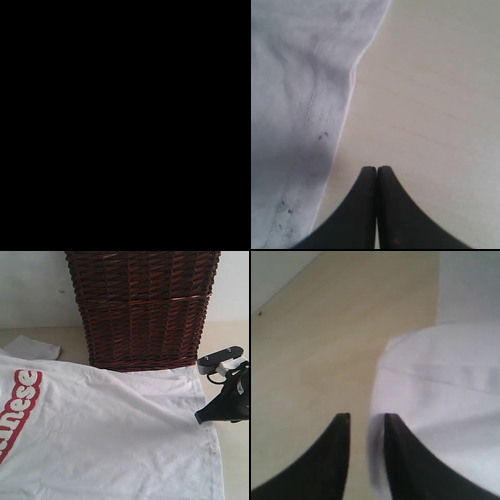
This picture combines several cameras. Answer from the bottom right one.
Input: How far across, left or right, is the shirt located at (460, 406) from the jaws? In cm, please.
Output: Right: 6.9 cm.
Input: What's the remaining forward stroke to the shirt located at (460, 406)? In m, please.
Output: Roughly 0.067 m.
